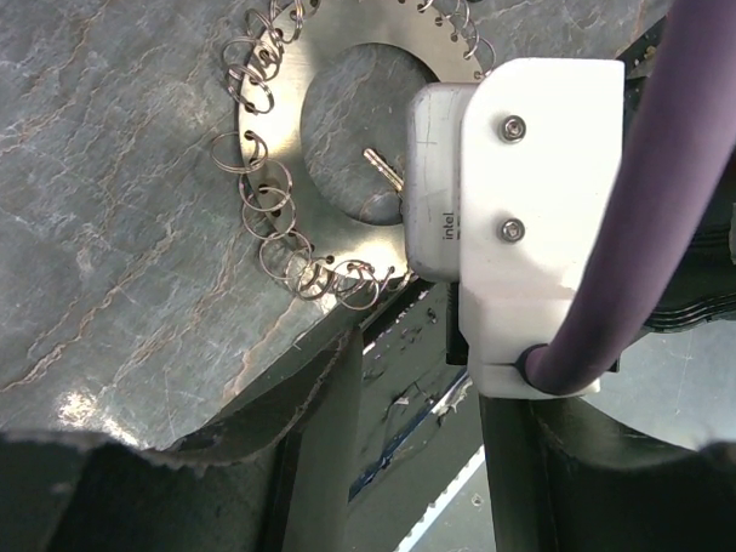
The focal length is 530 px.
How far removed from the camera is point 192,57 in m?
0.212

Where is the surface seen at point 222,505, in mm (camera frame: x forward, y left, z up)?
(49, 13, -21)

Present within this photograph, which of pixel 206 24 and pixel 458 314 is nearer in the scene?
pixel 458 314

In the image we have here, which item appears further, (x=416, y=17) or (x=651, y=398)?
(x=651, y=398)

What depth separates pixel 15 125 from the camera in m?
0.189

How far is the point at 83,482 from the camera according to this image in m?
0.034

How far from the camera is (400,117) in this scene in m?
0.265

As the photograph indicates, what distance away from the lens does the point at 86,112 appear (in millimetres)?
198

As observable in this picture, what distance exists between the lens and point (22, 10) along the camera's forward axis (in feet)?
0.605

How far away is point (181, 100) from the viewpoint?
213 millimetres

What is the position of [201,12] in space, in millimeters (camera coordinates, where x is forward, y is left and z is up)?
(211, 64, 103)

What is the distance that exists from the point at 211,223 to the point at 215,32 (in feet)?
0.251

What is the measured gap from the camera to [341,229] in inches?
10.14

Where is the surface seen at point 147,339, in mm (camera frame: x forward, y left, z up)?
(223, 88, -26)

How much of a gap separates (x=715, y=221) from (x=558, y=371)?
0.342 feet

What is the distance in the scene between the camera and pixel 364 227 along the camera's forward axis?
26.3cm

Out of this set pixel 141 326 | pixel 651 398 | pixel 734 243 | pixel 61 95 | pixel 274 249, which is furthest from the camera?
pixel 651 398

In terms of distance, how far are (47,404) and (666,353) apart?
449 millimetres

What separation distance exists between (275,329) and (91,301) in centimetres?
7.5

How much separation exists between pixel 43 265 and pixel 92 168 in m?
0.039

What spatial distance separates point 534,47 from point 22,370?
11.77 inches

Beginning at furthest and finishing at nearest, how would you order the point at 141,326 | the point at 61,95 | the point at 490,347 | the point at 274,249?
the point at 274,249, the point at 141,326, the point at 61,95, the point at 490,347

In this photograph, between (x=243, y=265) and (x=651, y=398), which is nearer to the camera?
(x=243, y=265)
